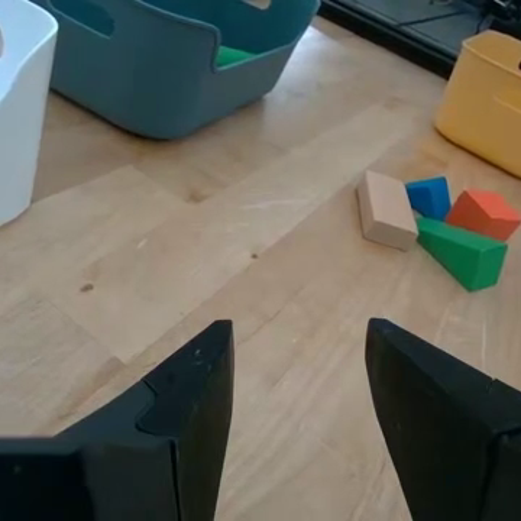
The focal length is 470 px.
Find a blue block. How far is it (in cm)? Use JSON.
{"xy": [430, 201], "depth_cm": 31.6}
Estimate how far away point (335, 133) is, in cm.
37.7
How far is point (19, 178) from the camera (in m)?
0.192
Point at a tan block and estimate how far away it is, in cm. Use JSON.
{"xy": [388, 223], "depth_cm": 27.3}
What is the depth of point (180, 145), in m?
0.291
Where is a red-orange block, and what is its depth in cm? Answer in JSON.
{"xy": [482, 214], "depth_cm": 29.1}
